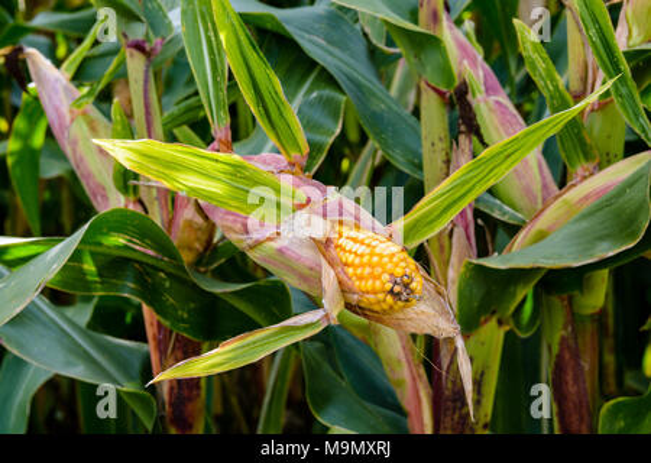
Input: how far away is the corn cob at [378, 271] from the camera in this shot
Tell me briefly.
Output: Approximately 0.597 m.
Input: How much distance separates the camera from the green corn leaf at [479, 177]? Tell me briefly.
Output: 0.628 m or so.
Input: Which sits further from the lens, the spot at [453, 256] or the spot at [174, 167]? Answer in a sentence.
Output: The more distant is the spot at [453, 256].
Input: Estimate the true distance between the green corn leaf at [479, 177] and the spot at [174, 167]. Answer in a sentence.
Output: That's roughly 0.182 m.
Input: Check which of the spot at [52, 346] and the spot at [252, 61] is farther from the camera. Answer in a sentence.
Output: The spot at [52, 346] is more distant.
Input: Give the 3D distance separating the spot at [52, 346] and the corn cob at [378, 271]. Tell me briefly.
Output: Looks like 0.346 m.
